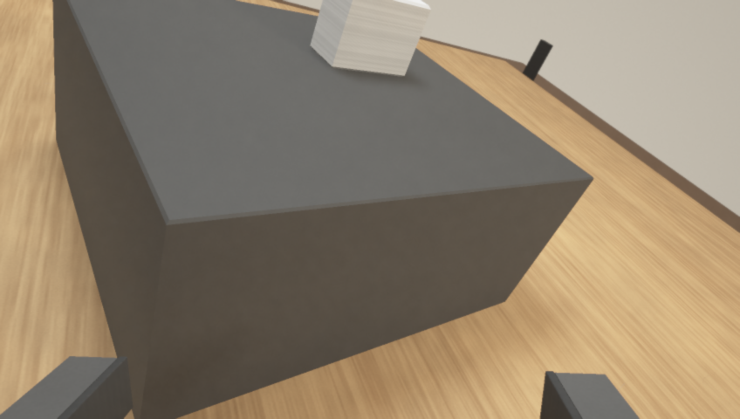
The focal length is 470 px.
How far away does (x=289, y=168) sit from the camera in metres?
0.150

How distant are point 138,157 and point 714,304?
1.456 ft

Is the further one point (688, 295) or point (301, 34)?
point (688, 295)

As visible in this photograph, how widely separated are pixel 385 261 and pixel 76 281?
0.134m

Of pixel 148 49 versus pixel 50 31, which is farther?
pixel 50 31

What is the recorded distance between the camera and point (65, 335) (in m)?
0.183

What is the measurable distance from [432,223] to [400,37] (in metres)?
0.116

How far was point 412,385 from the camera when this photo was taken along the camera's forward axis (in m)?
0.220

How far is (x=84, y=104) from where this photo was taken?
0.612ft

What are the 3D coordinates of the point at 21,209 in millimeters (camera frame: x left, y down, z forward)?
(164, 0, 223)

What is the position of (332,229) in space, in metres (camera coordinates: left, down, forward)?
(0.012, 0.006, 0.150)

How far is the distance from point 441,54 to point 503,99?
0.145m

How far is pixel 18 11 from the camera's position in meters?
0.381

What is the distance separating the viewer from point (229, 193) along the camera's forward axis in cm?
13.0

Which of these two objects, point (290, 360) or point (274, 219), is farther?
point (290, 360)

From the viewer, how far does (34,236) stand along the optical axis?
8.42 inches

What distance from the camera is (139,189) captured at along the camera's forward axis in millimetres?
131
